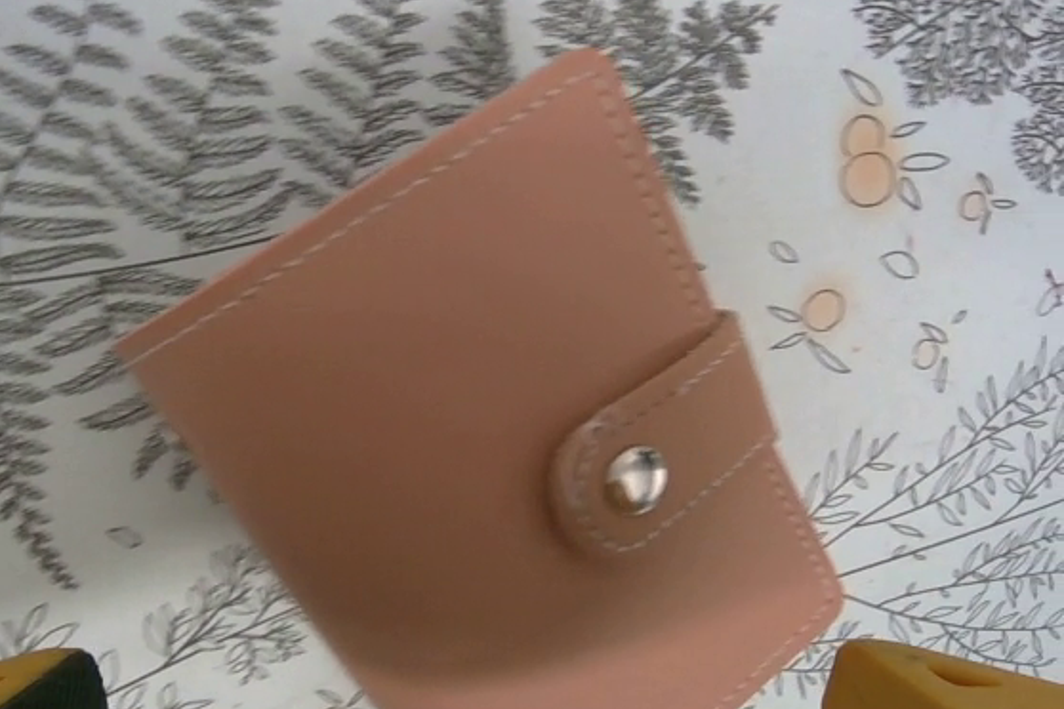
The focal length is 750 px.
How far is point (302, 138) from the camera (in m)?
0.111
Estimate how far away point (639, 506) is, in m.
0.105
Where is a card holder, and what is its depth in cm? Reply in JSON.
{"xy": [492, 479], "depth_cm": 10.4}
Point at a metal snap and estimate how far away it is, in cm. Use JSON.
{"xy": [634, 481], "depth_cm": 10.4}
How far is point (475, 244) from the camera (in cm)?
9.6
